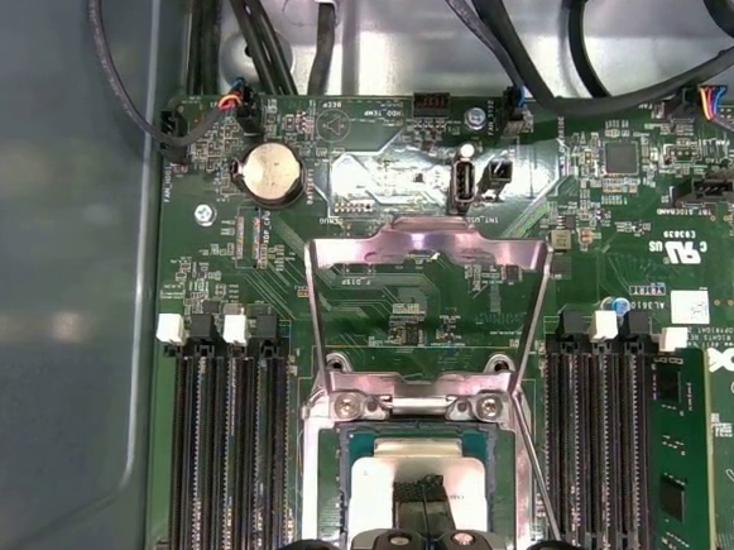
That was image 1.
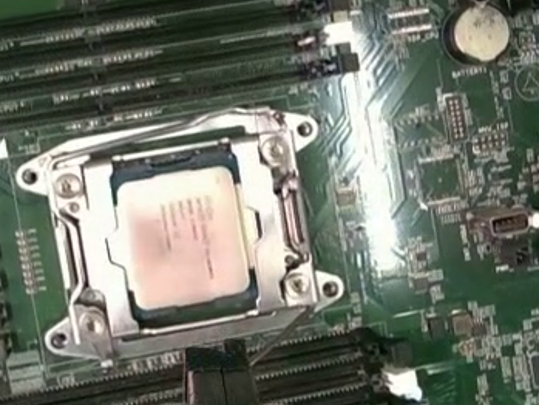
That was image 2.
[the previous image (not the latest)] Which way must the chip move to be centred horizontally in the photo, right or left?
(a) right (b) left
(b)
